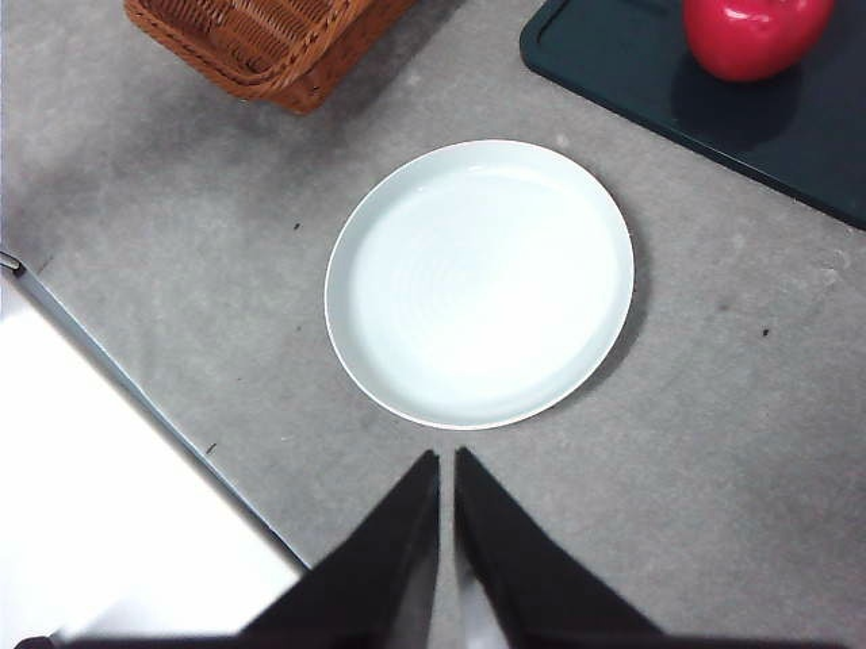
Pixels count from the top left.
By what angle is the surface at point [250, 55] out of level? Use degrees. 1°.
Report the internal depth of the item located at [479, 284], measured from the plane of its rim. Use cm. 1.3 centimeters.
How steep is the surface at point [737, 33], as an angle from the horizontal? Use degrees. 66°.
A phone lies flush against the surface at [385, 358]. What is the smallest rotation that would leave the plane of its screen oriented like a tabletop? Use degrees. 13°.
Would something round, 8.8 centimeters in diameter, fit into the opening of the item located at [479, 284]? Yep.
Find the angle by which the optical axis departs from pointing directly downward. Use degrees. 25°.
